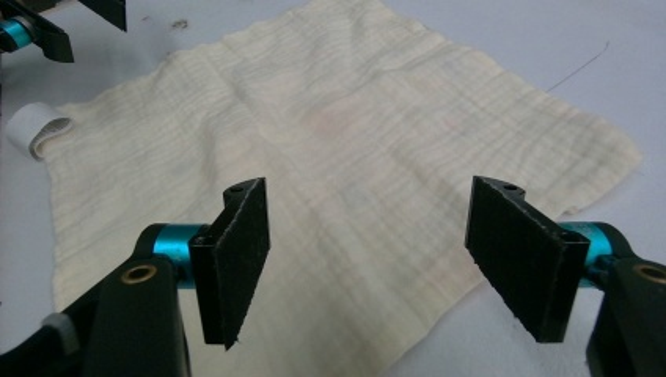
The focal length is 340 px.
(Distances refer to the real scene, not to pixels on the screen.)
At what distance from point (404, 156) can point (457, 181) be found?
3.3cm

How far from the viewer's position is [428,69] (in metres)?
0.240

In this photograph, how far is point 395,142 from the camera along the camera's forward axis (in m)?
0.201

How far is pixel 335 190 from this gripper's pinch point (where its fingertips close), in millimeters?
73

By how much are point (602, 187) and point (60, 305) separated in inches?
10.58

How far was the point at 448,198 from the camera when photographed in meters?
0.172

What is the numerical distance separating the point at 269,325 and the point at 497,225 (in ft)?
0.336

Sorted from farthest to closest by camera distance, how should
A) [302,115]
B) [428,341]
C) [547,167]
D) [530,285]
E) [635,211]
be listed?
[302,115] > [547,167] > [635,211] > [428,341] > [530,285]

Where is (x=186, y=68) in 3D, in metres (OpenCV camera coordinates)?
(-0.123, -0.100, 0.285)

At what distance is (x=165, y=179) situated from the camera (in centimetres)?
20.7

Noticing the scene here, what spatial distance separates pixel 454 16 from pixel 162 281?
30.0 cm

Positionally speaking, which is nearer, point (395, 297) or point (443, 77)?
point (395, 297)

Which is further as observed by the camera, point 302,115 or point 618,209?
point 302,115

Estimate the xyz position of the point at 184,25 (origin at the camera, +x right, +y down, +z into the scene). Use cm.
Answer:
(-14.7, -16.1, 33.7)

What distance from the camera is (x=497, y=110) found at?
20.6cm

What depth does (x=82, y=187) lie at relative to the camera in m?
0.214

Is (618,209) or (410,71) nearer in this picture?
(618,209)

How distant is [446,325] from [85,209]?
20.8 cm

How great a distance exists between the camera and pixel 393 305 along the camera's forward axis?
0.143 meters

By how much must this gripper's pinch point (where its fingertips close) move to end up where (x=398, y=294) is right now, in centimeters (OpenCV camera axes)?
(1.9, 3.9, 3.3)

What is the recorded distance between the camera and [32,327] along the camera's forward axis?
16.0cm

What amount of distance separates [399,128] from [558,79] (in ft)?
0.355

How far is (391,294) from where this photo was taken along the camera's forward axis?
146 mm

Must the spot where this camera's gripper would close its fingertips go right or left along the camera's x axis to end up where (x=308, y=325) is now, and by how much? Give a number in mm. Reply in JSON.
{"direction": "left", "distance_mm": 19}

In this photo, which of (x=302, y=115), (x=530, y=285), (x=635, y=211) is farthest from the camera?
(x=302, y=115)

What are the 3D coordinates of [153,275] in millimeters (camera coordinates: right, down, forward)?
(-34, 16, 64)

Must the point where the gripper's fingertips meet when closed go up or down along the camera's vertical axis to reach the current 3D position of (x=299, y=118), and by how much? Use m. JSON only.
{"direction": "up", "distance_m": 0.052}
